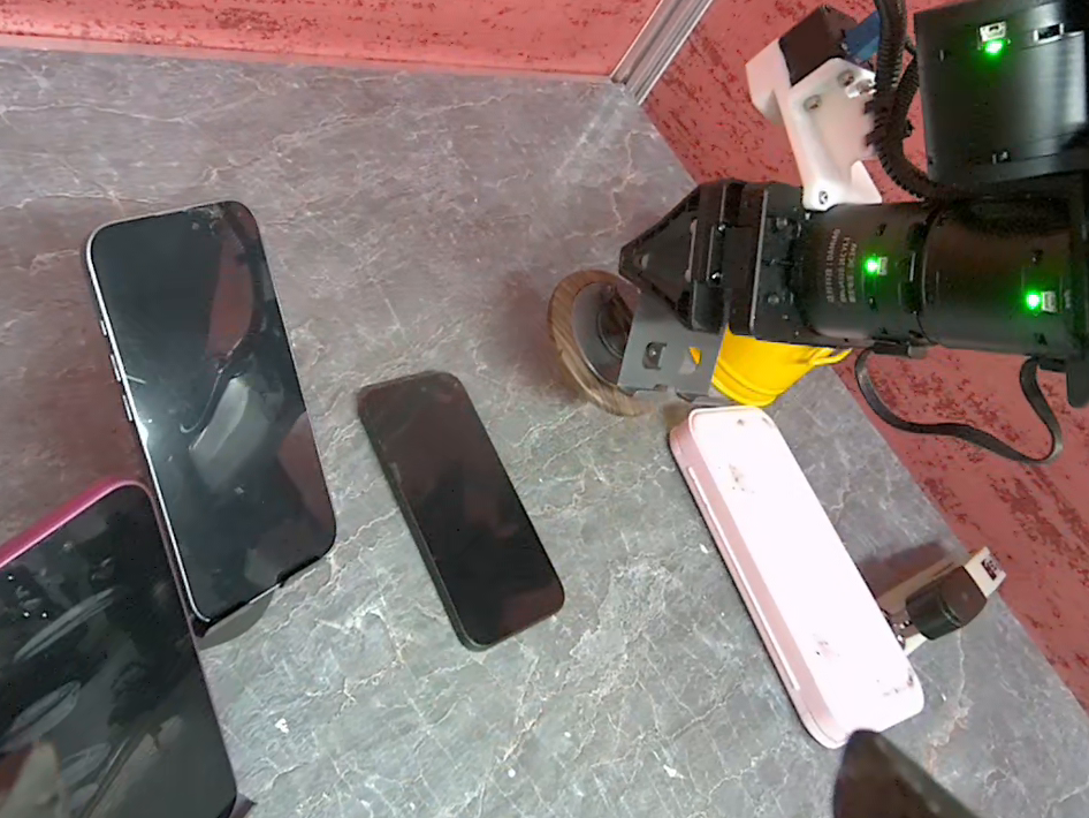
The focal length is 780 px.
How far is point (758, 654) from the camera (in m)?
0.48
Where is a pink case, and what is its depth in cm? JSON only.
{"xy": [822, 626], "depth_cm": 47.1}
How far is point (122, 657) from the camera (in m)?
0.24
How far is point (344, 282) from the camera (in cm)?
50.3
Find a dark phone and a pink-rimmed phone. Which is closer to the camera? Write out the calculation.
Dark phone: at (454, 492), depth ≈ 43.8 cm
Pink-rimmed phone: at (47, 650), depth ≈ 21.5 cm
Comparison: 21.5 < 43.8
Closer: pink-rimmed phone
